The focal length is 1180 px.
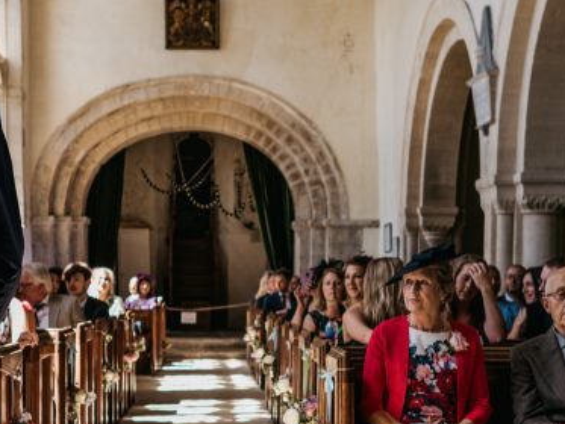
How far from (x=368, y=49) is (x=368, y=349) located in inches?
507

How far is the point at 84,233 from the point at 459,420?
1326 centimetres

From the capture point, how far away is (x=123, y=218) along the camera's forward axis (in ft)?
72.1

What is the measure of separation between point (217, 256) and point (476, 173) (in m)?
6.68

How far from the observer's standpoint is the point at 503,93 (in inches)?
391

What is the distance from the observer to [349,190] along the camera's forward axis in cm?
1675

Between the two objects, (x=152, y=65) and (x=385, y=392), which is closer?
(x=385, y=392)

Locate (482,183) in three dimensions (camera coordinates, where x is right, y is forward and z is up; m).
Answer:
(1.71, 10.30, 0.23)

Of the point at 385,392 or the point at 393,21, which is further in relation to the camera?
the point at 393,21

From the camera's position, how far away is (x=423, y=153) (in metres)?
13.9

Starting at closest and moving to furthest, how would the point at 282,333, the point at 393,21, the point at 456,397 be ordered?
the point at 456,397 < the point at 282,333 < the point at 393,21

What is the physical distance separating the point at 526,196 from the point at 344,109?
716cm

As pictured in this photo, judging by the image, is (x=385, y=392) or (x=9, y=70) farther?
(x=9, y=70)

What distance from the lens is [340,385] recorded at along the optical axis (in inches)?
162

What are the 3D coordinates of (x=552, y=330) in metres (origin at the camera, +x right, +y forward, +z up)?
(0.97, 4.29, -0.43)

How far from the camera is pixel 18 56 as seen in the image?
51.5 ft

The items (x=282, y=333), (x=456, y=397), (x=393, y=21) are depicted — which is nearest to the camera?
(x=456, y=397)

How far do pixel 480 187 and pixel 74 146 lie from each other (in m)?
7.83

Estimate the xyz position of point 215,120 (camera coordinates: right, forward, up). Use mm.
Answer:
(-989, 17420, 1339)

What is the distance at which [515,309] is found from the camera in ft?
22.6

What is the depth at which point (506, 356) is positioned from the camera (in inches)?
200

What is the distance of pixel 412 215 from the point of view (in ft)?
46.0

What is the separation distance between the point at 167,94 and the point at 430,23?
4992 millimetres
